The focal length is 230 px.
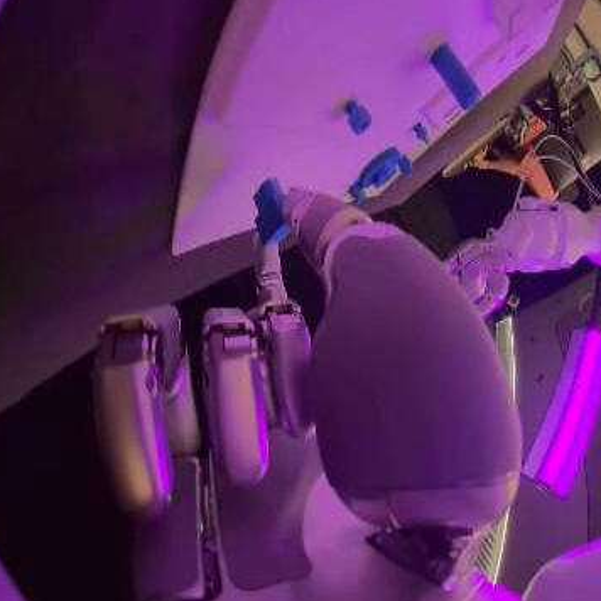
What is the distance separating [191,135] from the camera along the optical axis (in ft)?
0.300

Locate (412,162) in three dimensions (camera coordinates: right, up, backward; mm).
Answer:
(206, 205, -359)

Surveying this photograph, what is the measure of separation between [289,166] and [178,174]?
84mm

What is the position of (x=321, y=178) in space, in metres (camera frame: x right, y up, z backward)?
(0.020, 0.098, -0.214)

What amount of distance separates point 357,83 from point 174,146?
0.098 metres

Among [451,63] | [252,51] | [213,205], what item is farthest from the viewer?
[213,205]

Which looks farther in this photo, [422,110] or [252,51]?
[422,110]

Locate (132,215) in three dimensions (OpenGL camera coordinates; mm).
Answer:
(-99, 38, -111)

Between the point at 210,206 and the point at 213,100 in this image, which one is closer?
the point at 213,100

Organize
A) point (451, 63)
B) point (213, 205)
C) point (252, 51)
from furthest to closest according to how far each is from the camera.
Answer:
point (213, 205)
point (451, 63)
point (252, 51)

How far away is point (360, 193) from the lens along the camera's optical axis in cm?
28.2

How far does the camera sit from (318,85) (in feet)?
0.294

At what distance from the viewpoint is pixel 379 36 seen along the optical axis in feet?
0.237

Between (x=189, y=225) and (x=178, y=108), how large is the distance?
0.085 m

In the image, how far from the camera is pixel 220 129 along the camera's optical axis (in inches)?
3.72

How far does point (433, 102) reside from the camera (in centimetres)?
17.3

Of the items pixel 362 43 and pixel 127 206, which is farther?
pixel 127 206

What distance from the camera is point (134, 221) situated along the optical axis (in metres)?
0.116

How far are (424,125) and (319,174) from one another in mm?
157

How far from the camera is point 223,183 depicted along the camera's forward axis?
0.447 ft

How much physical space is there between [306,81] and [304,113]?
0.021 meters

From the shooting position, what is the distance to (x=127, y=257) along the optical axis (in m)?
0.138
